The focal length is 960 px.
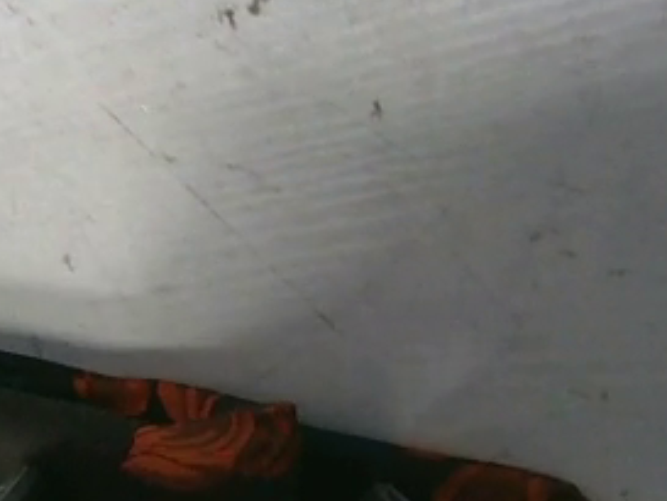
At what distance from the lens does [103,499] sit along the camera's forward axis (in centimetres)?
14.3

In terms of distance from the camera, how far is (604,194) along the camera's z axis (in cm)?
12.6

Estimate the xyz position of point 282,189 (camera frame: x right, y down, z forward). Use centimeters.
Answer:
(-0.8, -0.8, 14.0)

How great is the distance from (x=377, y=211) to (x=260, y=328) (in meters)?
0.029

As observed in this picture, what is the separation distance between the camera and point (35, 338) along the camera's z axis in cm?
16.7

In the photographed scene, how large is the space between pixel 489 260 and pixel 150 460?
0.057m

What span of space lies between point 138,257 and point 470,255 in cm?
5.3

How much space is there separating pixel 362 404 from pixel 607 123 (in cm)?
5.6

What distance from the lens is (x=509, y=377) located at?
141mm

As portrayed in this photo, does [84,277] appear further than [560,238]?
Yes

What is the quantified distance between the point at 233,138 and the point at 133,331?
4.0 cm

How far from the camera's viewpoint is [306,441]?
6.09 inches

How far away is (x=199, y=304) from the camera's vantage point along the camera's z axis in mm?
153

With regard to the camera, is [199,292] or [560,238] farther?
[199,292]

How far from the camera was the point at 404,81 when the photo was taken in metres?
0.128

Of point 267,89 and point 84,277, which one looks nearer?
point 267,89

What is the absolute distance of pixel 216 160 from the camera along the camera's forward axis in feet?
0.462

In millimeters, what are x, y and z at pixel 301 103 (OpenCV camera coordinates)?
(-5, -19, 133)

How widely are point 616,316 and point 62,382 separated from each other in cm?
9.2

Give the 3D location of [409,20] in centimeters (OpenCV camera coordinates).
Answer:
(0.9, -2.8, 12.5)

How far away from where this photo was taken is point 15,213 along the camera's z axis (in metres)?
0.157
